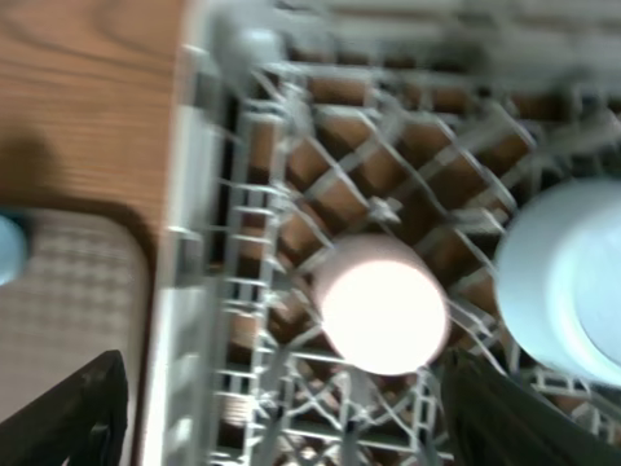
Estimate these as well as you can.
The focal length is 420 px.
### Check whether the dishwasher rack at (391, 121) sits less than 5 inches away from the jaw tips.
no

